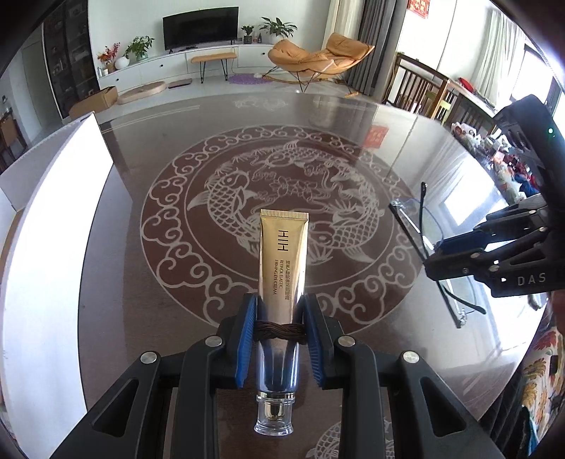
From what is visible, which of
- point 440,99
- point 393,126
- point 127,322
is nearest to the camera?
point 127,322

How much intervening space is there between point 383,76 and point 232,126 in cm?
291.5

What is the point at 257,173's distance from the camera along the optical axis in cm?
26.2

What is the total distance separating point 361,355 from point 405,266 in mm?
178

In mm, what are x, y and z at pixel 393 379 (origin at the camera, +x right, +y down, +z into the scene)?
(42, 51, 60)

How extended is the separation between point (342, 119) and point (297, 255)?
0.391m

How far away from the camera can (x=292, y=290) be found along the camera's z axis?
11.8 centimetres

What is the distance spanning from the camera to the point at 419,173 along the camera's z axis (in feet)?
1.037

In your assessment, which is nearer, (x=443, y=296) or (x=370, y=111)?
(x=443, y=296)

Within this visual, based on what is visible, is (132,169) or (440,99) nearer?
(132,169)

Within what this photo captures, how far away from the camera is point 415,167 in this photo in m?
0.325

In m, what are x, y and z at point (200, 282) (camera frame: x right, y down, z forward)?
(-0.071, 0.037, 0.181)

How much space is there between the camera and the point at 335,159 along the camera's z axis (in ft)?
0.967

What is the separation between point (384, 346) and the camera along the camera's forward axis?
162 millimetres

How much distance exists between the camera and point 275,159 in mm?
280

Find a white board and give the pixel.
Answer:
(53,212)

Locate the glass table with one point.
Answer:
(212, 148)

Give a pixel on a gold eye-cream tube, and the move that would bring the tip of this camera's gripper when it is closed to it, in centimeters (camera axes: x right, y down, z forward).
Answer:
[283,254], offset (0.2, -2.7, -0.9)

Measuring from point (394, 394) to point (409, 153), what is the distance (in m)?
0.433

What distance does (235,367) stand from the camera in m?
0.068
